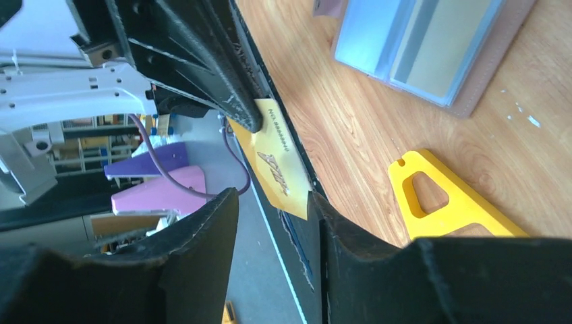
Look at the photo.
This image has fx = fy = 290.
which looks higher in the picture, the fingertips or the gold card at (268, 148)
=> the gold card at (268, 148)
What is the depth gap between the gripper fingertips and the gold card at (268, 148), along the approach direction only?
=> 2.8 cm
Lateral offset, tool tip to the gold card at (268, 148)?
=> 0.2 cm left
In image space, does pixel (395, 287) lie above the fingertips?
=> no
